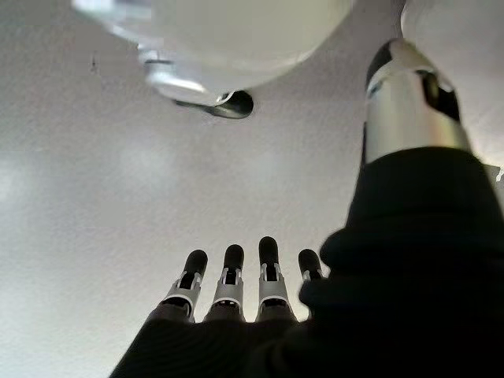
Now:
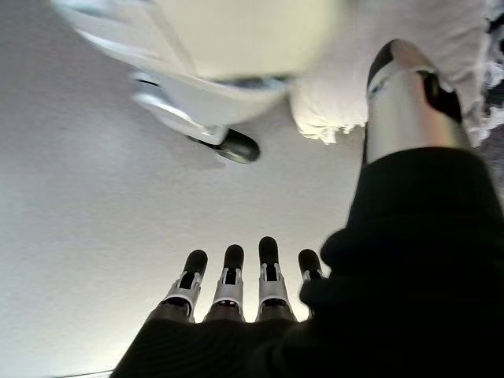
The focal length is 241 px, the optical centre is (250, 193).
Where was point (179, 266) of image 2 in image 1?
hidden
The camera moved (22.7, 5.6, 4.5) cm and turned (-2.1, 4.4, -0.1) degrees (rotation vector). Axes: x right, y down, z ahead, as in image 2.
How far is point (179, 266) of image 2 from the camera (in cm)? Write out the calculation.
In image 1: hidden, so can't triangulate
Depth by eye ≈ 64.7 cm
